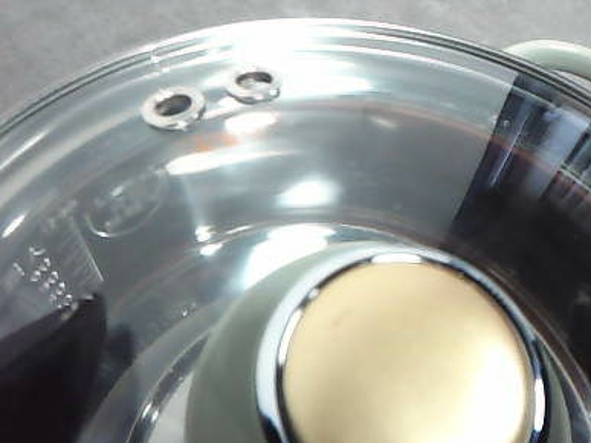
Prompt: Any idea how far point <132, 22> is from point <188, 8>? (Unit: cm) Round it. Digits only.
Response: 3

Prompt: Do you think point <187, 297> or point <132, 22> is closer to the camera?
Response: point <187, 297>

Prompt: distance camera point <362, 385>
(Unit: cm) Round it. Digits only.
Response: 11

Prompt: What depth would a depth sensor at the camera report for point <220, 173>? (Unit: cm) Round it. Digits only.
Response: 21

